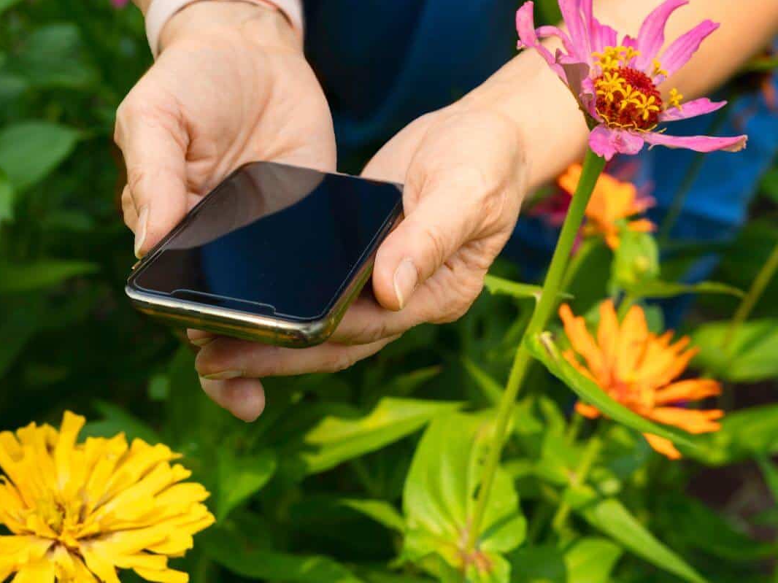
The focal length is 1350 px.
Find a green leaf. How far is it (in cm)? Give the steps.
Pixel: (595, 392)
Opposite edges: (525, 341), (694, 448)
Size in the image = √((694 − 525)² + (448 − 341)²) = 200 px
Actual size ≈ 6.9 cm
Depth = focal length × actual size / size in the image = 1350 × 6.9 / 200 = 46.6 cm
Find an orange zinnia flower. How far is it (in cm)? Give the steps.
Pixel: (639, 371)
Opposite edges: (559, 308), (713, 430)
Size in the image = √((713 − 559)² + (430 − 308)²) = 196 px
Actual size ≈ 8.2 cm
Depth = focal length × actual size / size in the image = 1350 × 8.2 / 196 = 56.5 cm
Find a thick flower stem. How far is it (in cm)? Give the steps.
Pixel: (534, 328)
Opposite edges: (471, 549), (594, 153)
Size in the image = √((594 − 471)² + (549 − 153)²) = 415 px
Actual size ≈ 14.8 cm
Depth = focal length × actual size / size in the image = 1350 × 14.8 / 415 = 48.1 cm
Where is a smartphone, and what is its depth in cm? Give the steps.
Pixel: (268, 254)
Opposite edges: (134, 303), (400, 209)
Size in the image = √((400 − 134)² + (303 − 209)²) = 282 px
Actual size ≈ 10.5 cm
Depth = focal length × actual size / size in the image = 1350 × 10.5 / 282 = 50.3 cm
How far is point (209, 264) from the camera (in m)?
0.49
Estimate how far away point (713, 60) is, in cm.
62.2
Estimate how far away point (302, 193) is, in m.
0.55
